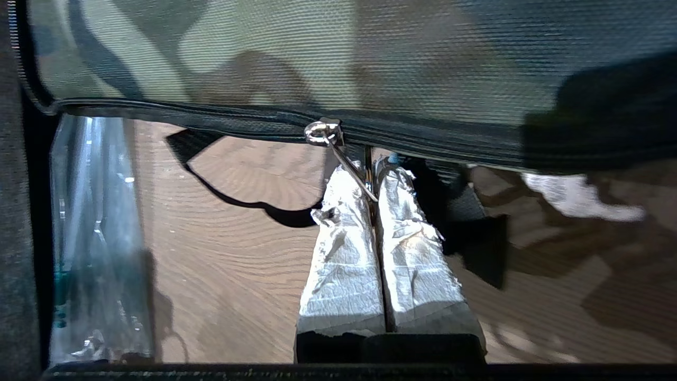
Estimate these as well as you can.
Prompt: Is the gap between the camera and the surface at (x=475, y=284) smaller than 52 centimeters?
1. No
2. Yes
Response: 2

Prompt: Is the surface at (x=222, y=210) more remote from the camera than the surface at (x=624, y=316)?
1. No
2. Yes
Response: 2

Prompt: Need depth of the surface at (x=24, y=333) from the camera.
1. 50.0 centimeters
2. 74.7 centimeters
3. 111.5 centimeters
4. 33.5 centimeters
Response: 1

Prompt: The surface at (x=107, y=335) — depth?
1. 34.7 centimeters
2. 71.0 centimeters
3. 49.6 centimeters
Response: 3

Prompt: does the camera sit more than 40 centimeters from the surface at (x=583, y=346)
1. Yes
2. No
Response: 2

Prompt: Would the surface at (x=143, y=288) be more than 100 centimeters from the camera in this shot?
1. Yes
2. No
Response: 2

